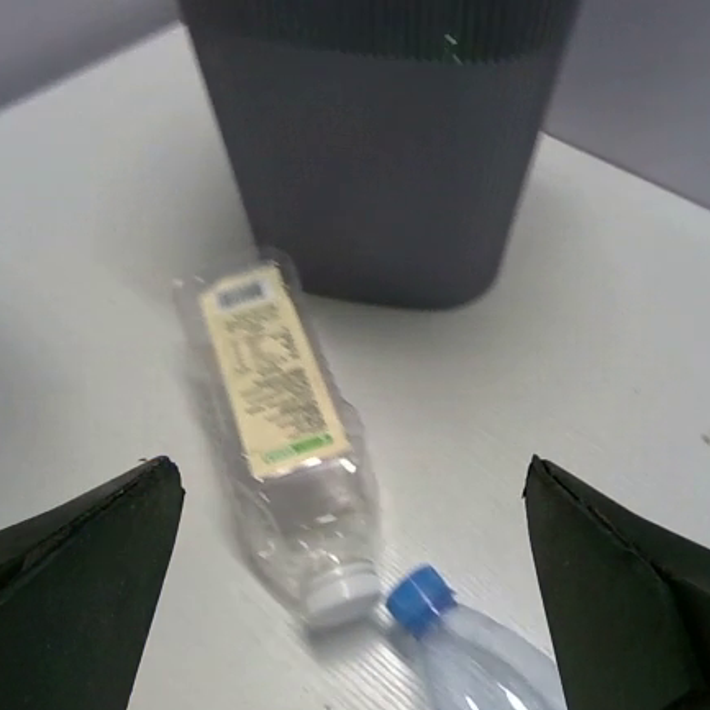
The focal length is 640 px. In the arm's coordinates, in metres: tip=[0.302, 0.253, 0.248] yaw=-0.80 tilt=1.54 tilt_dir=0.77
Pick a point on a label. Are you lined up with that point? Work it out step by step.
Label: at (286, 414)
Going straight down, the gripper lands at: (370, 703)
Error right in the picture ≈ -0.044 m
Error up in the picture ≈ 0.124 m
Picture right, in the arm's axes = (cos(yaw), sin(yaw)) = (cos(-0.80), sin(-0.80)) = (0.697, -0.717)
Picture up, in the arm's axes = (-sin(yaw), cos(yaw)) = (0.717, 0.697)
Move = error right × picture right + error up × picture up = -0.044 × (0.697, -0.717) + 0.124 × (0.717, 0.697) = (0.058, 0.118) m
Target = tip + move = (0.302, 0.253) + (0.058, 0.118) = (0.360, 0.371) m
Distance to move = √(0.058² + 0.118²) = 0.131 m
Lined up (within 0.02 m)? 0.131 ≥ 0.02, so no
